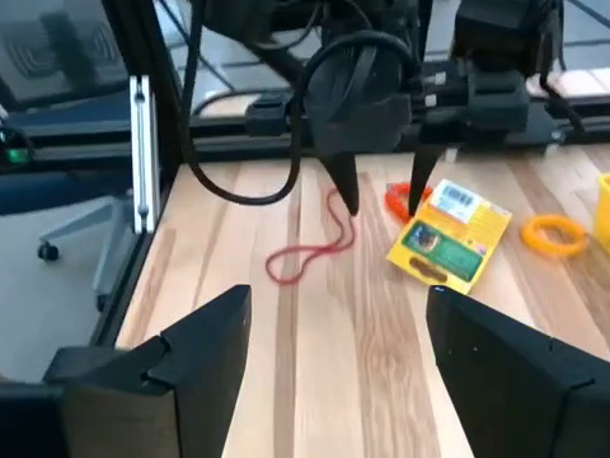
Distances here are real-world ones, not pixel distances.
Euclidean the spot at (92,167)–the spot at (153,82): 14cm
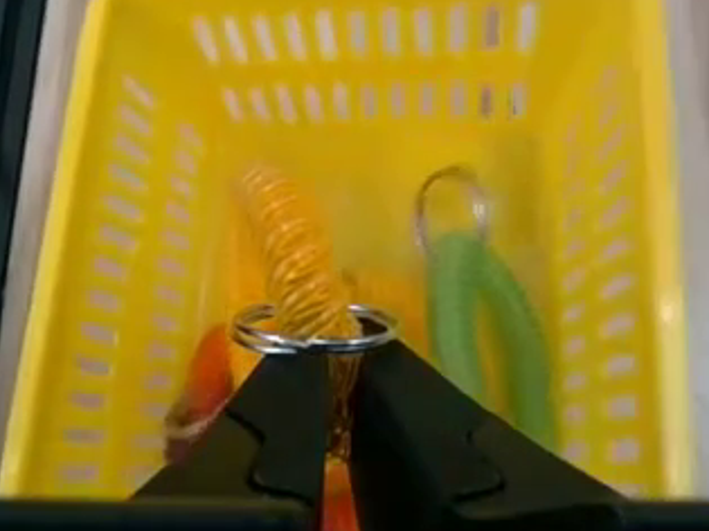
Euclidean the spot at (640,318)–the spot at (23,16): 20cm
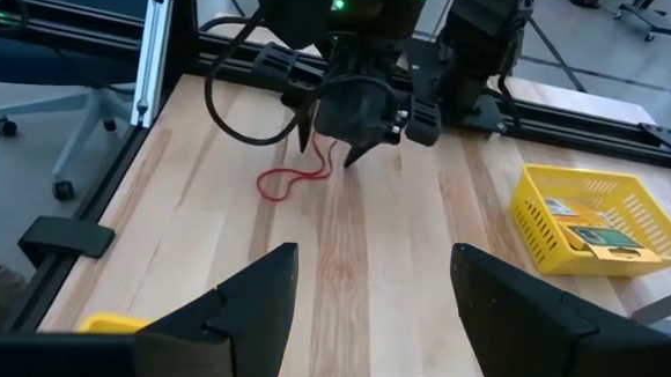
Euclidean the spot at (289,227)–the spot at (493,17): 31cm
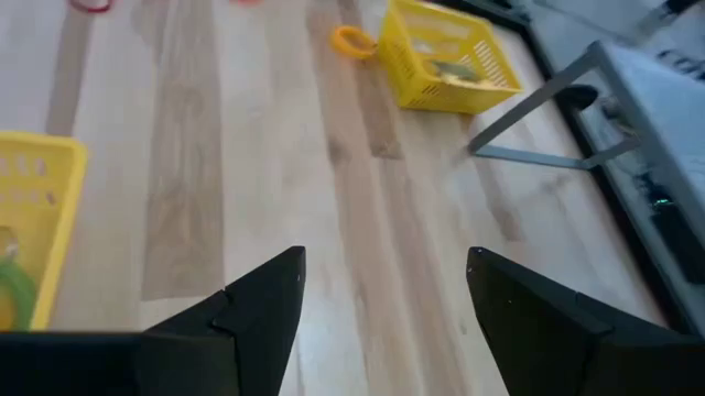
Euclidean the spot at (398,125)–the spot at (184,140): 20cm
